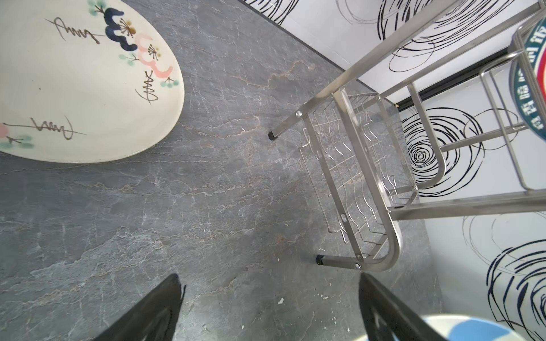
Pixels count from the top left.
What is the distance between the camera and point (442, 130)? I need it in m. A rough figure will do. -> 0.70
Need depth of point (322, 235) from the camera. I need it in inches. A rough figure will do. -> 14
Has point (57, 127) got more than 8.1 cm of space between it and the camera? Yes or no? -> yes
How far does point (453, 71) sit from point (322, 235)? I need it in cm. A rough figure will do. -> 74
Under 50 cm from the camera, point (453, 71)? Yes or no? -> no
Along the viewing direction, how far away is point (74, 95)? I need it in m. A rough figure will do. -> 0.20
